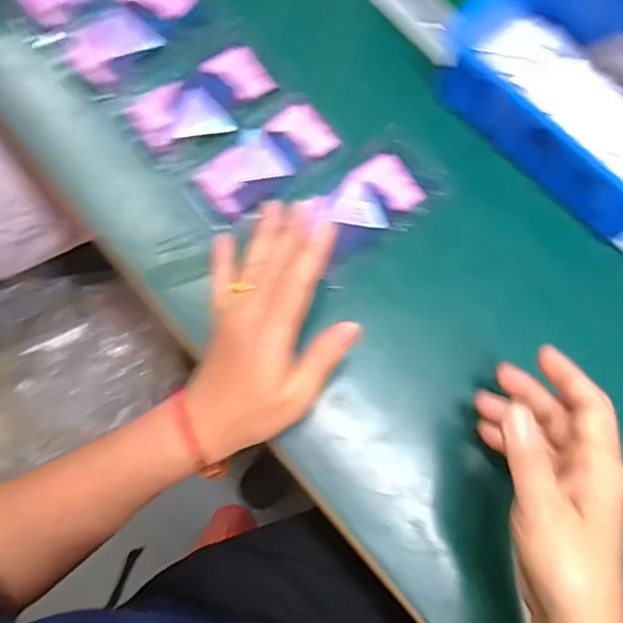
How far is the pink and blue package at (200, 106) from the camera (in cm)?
45.2
